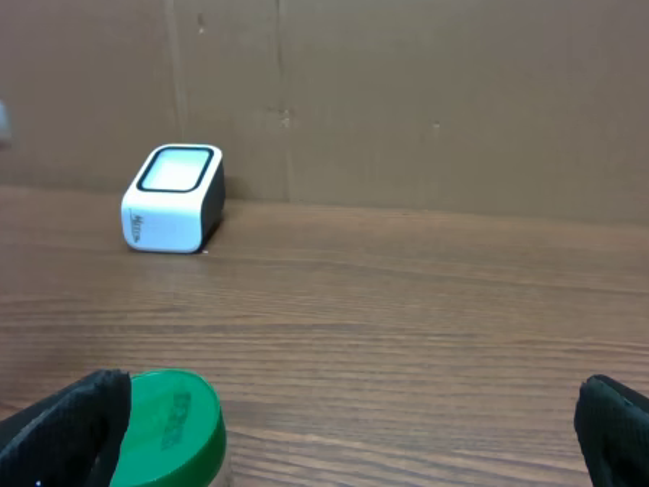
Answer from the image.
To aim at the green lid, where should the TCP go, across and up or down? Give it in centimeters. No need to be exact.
7 centimeters to the left; 8 centimeters down
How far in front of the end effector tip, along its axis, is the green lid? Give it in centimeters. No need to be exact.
5 centimeters
